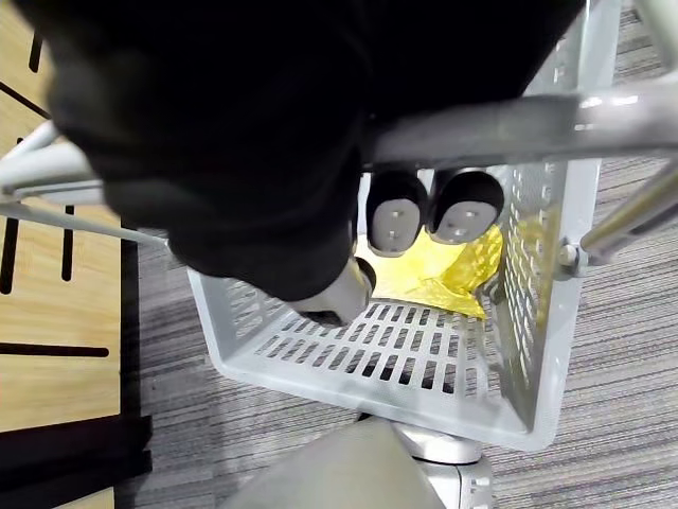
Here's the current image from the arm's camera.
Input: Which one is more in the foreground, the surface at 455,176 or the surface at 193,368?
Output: The surface at 455,176.
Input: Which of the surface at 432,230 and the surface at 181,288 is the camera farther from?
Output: The surface at 181,288.
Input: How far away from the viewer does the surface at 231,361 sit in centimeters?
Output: About 28.2 cm.
